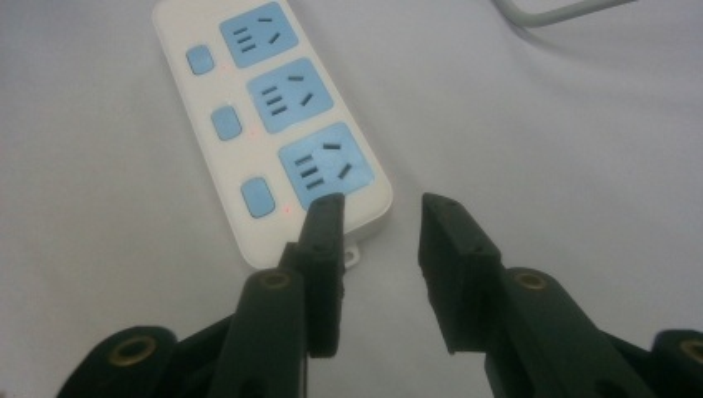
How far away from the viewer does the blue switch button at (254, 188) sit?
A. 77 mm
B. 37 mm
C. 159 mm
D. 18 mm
C.
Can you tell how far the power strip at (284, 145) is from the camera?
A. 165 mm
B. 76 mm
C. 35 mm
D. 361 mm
A.
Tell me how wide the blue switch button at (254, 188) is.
12 mm.
